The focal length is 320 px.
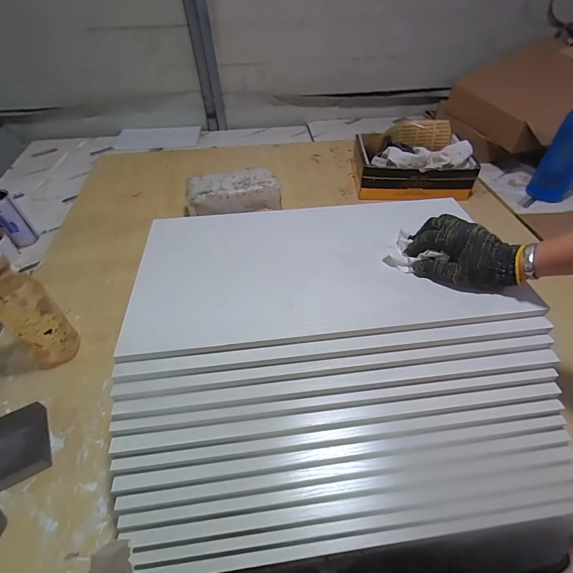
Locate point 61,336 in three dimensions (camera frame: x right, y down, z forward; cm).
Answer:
(-35.7, 8.4, 53.4)

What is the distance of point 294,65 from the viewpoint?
1.26m

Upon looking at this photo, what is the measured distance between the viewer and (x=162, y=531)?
13.76 inches

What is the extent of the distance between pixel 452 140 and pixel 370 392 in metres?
0.97

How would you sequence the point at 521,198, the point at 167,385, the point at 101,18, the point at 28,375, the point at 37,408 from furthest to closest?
1. the point at 101,18
2. the point at 521,198
3. the point at 28,375
4. the point at 37,408
5. the point at 167,385

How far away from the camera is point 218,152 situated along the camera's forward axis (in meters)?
1.14

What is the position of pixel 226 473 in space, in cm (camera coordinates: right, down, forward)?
(-6.9, 22.0, 36.5)

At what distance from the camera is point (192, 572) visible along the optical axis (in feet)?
1.11

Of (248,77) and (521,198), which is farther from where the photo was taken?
(248,77)

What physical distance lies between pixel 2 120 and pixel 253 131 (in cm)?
90.5

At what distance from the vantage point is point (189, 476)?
362 mm

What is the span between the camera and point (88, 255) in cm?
78.0

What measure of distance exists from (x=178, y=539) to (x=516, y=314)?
50.2 centimetres

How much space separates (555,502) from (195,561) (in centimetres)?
44.7

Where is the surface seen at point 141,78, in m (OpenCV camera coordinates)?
(-0.495, -0.711, 1.219)

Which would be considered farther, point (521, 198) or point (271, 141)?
point (271, 141)

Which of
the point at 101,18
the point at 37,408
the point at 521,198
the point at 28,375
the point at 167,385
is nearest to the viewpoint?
the point at 167,385

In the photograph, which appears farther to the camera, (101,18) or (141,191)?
(101,18)

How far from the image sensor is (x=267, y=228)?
22.19 inches

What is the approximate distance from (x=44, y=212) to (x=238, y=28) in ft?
2.83

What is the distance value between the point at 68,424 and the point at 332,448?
0.40 m

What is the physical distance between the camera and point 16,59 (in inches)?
45.94

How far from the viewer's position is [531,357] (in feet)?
1.33
